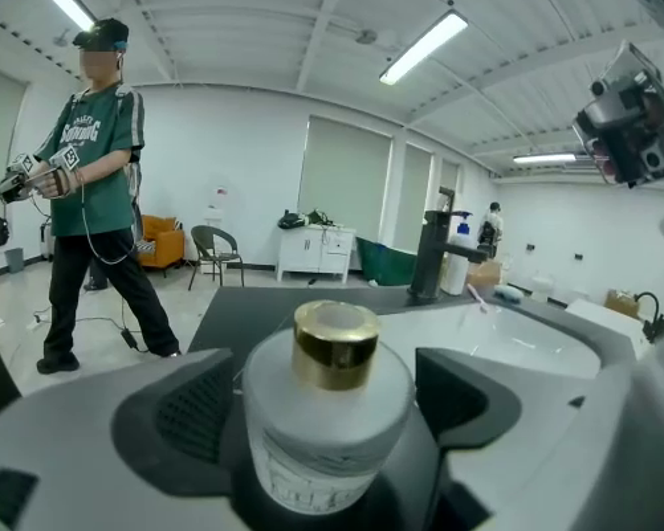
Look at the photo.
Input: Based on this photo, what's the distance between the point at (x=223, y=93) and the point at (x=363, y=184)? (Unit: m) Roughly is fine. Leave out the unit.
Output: 2.6
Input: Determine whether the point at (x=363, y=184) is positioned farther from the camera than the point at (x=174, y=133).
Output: yes
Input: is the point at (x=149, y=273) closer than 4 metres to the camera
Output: yes
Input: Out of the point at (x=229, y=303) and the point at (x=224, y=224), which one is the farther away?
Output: point at (x=224, y=224)
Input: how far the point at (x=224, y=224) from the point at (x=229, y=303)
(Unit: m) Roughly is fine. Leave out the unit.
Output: 2.5
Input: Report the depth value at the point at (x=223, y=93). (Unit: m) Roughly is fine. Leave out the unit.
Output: 2.0
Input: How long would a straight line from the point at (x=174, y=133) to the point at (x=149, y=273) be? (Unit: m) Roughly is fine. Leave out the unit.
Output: 1.9
